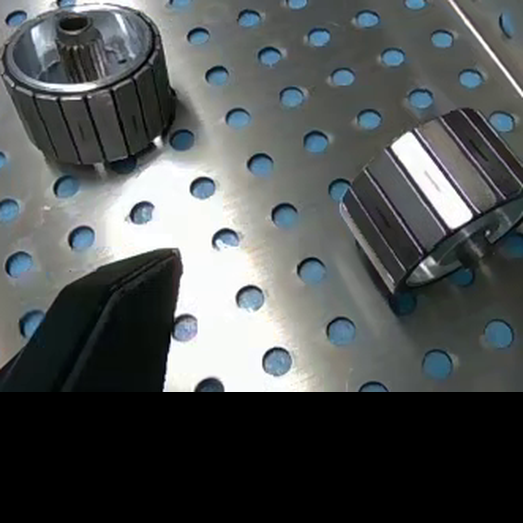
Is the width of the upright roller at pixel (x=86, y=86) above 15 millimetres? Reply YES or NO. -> YES
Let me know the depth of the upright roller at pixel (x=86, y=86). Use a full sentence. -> The distance between the lens and the upright roller at pixel (x=86, y=86) is 138 millimetres.
